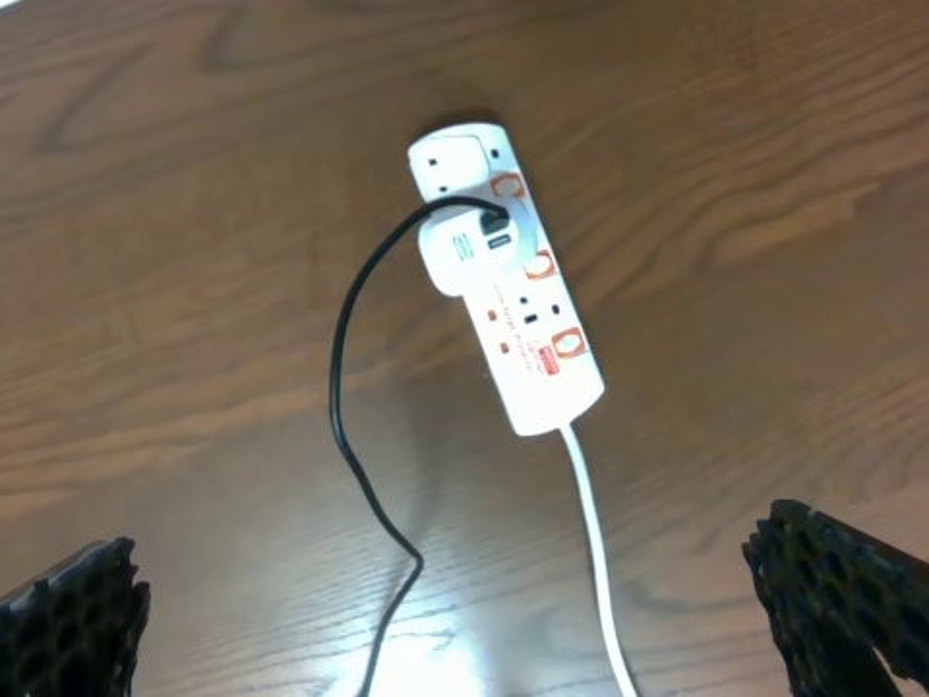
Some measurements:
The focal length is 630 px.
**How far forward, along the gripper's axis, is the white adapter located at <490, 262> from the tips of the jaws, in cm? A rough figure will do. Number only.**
29

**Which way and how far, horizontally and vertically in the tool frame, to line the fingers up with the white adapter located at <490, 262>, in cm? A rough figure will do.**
4 right, 4 down

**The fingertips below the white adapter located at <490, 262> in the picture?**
yes

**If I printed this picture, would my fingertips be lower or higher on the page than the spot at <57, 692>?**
higher

